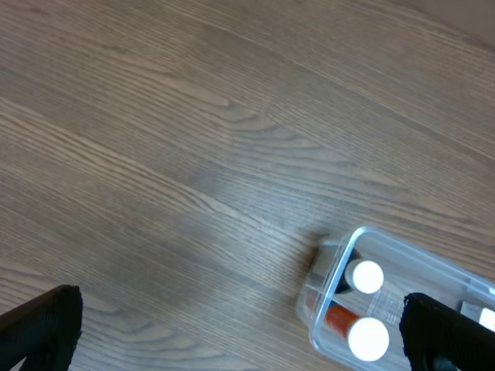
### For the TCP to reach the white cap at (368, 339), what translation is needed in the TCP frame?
Looks like 4.2 in to the right, 6.4 in down and 4.8 in forward.

